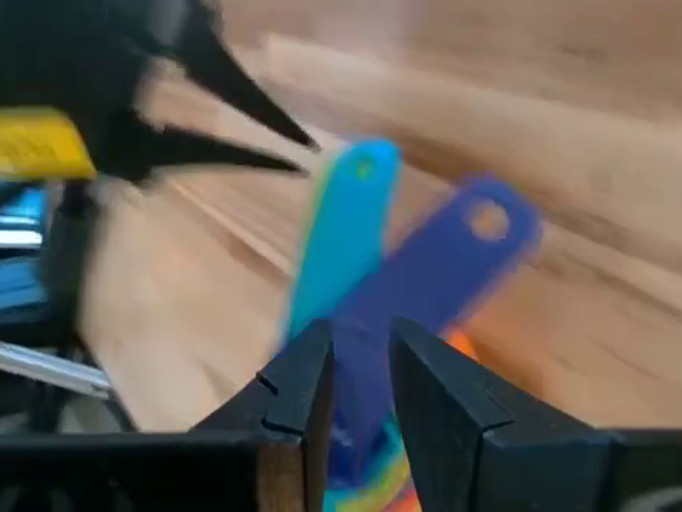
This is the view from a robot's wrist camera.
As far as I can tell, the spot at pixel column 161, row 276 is 39.4 centimetres from the camera.
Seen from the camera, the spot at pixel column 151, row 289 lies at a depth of 40.6 centimetres.
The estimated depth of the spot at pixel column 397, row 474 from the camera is 16.1 centimetres.
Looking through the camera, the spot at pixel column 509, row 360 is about 19.5 centimetres away.
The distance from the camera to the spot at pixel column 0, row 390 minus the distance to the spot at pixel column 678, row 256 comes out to 216.6 centimetres.
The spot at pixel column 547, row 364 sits 18.5 centimetres from the camera.
